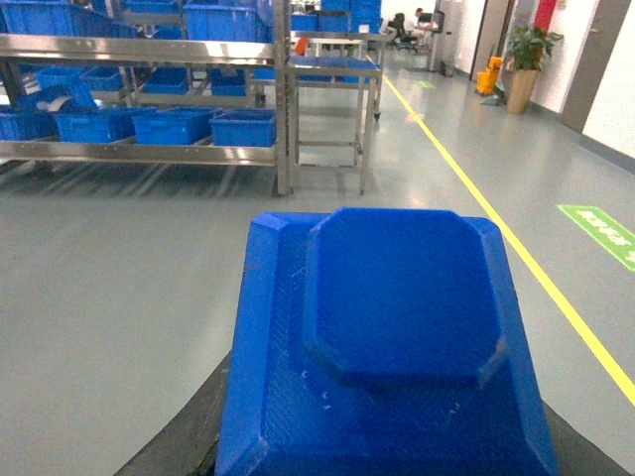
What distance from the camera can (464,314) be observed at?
6.2cm

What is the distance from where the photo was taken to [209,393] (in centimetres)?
6.9

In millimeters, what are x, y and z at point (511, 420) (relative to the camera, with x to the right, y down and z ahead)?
(29, 27, 63)

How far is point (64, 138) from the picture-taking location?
2.317 meters

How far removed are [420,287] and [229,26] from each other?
7.417 ft

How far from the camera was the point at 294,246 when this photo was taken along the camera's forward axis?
70 mm

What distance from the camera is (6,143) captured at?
2.235 metres

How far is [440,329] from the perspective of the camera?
6.1 cm

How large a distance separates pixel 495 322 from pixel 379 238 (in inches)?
0.87

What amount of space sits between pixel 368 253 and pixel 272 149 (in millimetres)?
2333

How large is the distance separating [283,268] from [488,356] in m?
0.035

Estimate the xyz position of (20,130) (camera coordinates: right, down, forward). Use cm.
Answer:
(-171.3, -66.3, 222.8)

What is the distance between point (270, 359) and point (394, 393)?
20 mm

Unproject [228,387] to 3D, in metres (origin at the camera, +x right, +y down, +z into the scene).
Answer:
(-0.016, 0.022, 0.064)

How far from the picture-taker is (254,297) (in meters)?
0.065

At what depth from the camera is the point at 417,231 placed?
6.7cm

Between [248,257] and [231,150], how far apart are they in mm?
2350

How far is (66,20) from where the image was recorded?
1947mm
